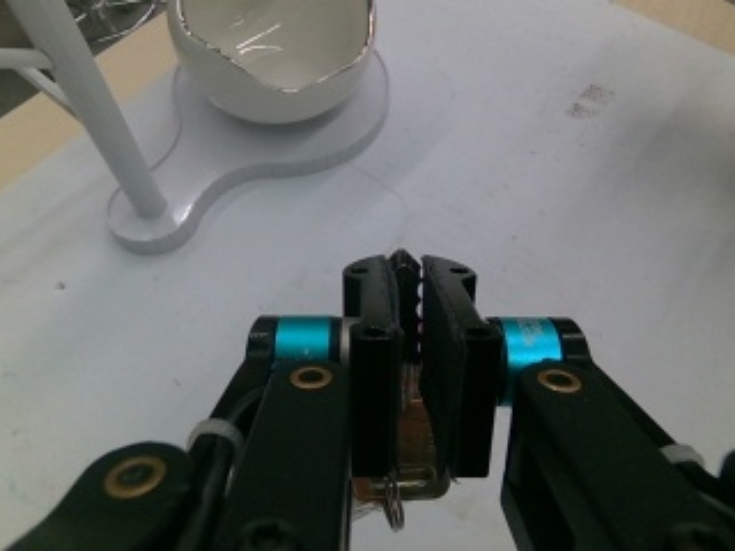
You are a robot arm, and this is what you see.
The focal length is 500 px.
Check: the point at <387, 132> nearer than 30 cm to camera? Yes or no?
no
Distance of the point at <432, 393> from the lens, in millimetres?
Close to 102 mm.
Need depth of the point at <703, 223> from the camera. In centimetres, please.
Estimated at 36.6 cm.
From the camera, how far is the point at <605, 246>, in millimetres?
351 mm or so.
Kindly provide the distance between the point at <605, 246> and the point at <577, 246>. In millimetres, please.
~20 mm
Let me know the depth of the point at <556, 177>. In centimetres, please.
Close to 37.8 cm.
